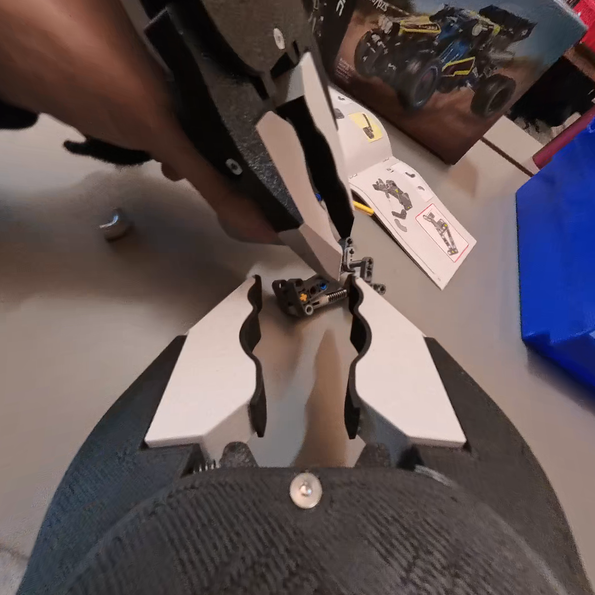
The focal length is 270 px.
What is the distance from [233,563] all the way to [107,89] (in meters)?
0.12

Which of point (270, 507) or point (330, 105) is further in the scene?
point (330, 105)

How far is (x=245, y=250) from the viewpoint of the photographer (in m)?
0.19

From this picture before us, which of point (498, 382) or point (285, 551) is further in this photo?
point (498, 382)

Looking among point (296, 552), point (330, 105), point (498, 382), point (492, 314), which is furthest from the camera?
point (492, 314)

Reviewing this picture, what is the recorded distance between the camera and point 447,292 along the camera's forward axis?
0.784 feet

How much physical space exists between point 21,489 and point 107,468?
8.9cm

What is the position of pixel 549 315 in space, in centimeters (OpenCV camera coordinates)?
(22.2, 1.7, 23.0)

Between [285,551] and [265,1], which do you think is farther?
[265,1]

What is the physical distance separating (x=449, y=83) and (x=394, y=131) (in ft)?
0.22

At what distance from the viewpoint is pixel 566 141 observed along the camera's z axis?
16.81 inches

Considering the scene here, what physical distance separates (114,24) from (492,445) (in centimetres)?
14.8

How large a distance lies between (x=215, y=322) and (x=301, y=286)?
2.88 inches

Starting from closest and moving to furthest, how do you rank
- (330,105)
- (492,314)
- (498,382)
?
(330,105) < (498,382) < (492,314)

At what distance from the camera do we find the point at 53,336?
0.424ft

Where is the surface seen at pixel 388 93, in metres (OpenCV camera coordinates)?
(0.107, -0.236, 0.315)

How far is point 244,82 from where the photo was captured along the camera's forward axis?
0.292 ft

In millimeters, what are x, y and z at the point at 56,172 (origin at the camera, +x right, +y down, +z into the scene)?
(-141, -72, 164)

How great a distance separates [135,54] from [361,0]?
0.31m

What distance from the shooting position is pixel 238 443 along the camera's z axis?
0.06 meters

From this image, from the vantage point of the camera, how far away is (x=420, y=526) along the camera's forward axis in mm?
44

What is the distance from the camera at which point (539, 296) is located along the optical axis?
9.82 inches

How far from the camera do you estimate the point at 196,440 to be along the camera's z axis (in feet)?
0.20
